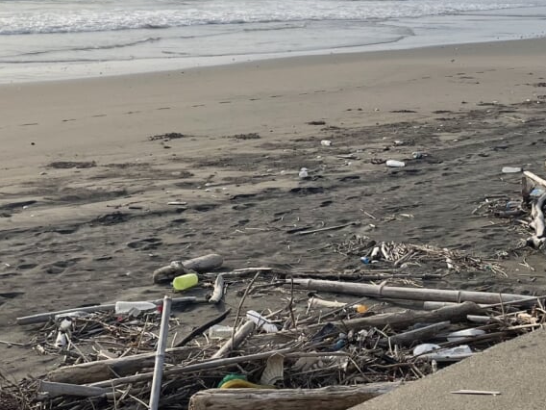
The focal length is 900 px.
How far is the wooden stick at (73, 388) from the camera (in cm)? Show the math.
Opposite edges: (38, 388), (108, 393)
Physical size ~ 27.7 cm
Apparent size = sqrt((108 - 38)**2 + (393 - 388)**2) = 70 px
Depth = focal length * physical size / apparent size = 900 * 27.7 / 70 = 356.1 cm
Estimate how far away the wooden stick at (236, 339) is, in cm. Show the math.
Opposite edges: (253, 321), (217, 359)
Physical size ~ 22.9 cm
Apparent size = sqrt((253 - 217)**2 + (359 - 321)**2) = 52 px
Depth = focal length * physical size / apparent size = 900 * 22.9 / 52 = 396.3 cm
